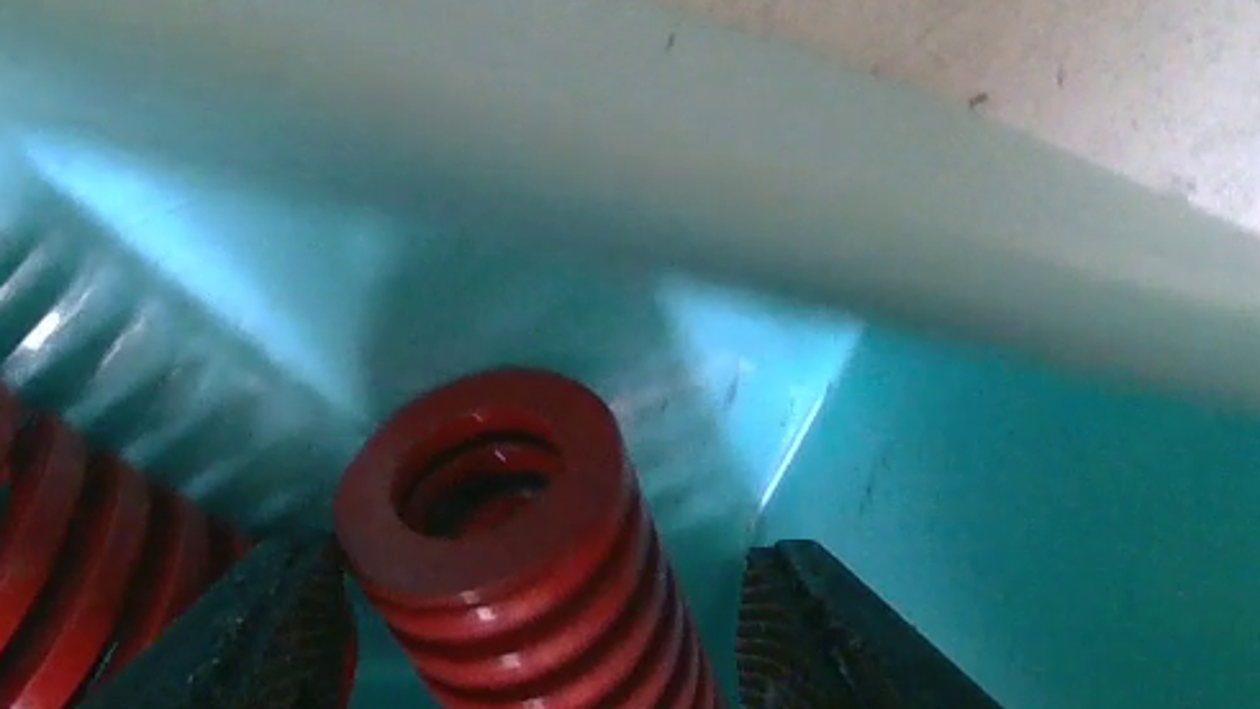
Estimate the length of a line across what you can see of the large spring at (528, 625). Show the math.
Actual span ≈ 2.5 cm
Endpoints: (420, 668), (671, 570)
Apparent span = sqrt((671 - 420)^2 + (668 - 570)^2) = 269 px
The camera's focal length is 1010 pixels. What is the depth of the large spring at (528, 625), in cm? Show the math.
Distance = focal length * actual span / apparent span = 1010 * 2.5 / 269 = 9.4 cm
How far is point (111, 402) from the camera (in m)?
0.105
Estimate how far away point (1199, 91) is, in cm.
11.8
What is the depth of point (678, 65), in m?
0.102
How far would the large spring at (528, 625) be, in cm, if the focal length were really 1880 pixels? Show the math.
Distance = focal length * actual span / apparent span = 1880 * 2.5 / 269 = 17.5 cm
